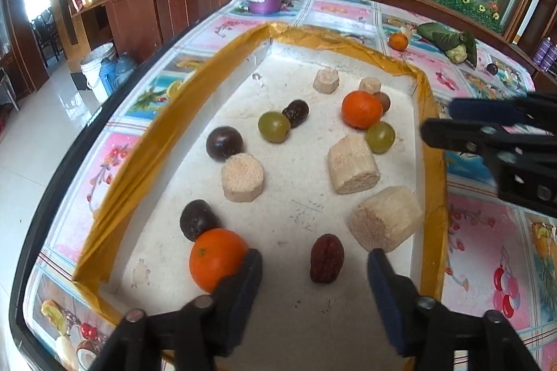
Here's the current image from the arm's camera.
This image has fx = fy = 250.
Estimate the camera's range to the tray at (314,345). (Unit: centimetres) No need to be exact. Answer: 12 centimetres.
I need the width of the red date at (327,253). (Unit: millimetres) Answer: 19 millimetres.
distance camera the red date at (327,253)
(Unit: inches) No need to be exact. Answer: 5 inches.
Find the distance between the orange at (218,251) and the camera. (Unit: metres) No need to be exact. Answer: 0.11 metres.
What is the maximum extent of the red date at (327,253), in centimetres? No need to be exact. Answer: 3 centimetres.
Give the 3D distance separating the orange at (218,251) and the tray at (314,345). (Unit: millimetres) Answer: 74 millimetres.
